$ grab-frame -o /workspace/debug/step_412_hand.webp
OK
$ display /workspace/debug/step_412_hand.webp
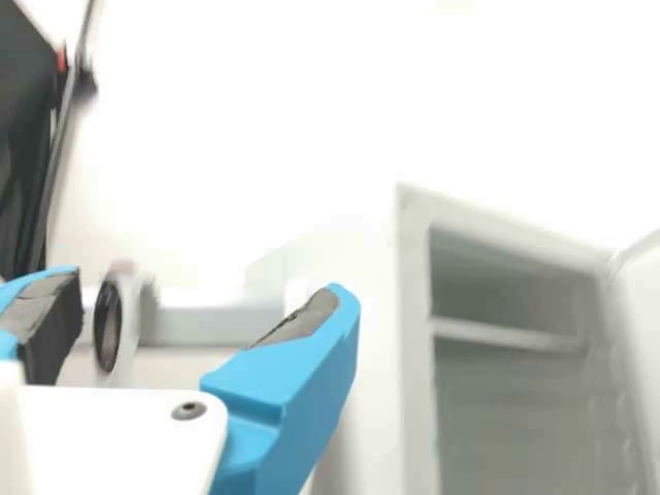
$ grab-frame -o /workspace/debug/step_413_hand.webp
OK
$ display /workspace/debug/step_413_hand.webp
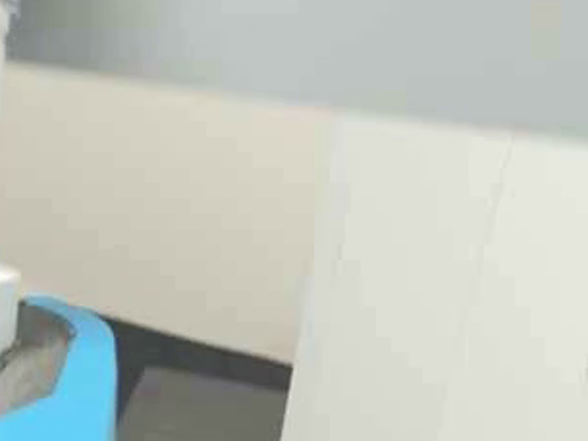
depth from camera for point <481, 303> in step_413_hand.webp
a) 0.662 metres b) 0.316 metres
b
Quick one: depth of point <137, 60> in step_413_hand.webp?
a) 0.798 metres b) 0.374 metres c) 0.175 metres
c
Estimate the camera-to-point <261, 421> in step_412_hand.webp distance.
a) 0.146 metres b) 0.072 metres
b
